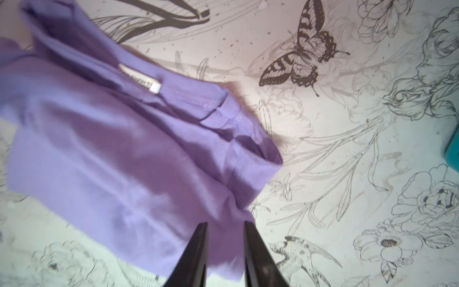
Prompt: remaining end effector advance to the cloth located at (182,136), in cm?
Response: Approximately 10.3 cm.

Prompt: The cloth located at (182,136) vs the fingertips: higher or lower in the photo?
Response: The cloth located at (182,136) is higher in the photo.

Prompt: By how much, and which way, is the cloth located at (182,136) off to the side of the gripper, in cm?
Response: I'd say 5.1 cm left.

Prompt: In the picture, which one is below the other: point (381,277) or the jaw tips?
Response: Point (381,277) appears below the jaw tips in the picture.

